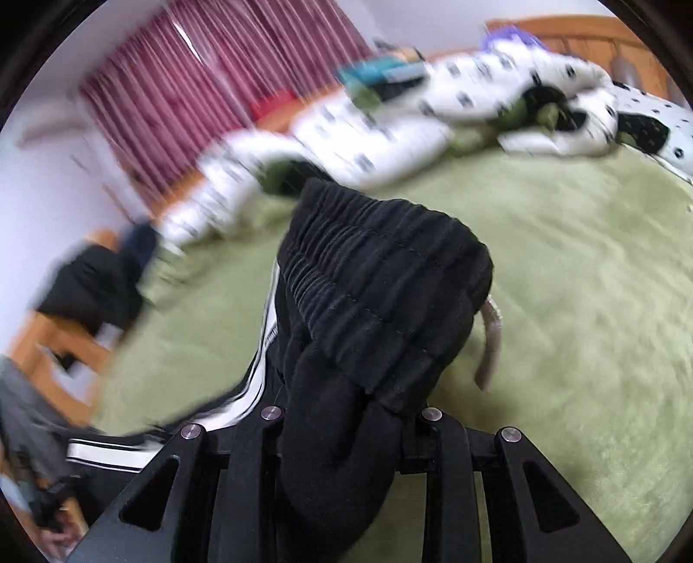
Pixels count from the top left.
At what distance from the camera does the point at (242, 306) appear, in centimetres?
approx. 44.9 cm
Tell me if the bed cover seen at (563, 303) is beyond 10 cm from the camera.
yes
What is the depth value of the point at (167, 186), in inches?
approx. 72.6 in
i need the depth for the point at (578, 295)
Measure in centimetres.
approx. 18.8 cm
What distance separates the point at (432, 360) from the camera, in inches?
approx. 3.2 in
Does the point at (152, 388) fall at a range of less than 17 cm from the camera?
no
